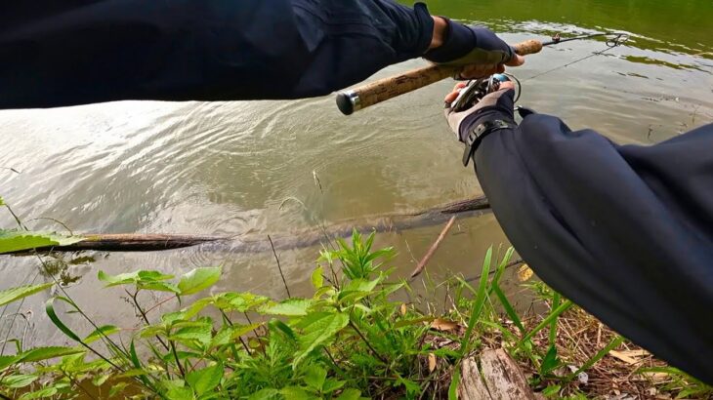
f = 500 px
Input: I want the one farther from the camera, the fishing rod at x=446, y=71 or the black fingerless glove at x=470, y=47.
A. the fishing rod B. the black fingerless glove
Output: A. the fishing rod
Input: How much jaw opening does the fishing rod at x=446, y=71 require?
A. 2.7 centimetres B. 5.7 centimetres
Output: A. 2.7 centimetres
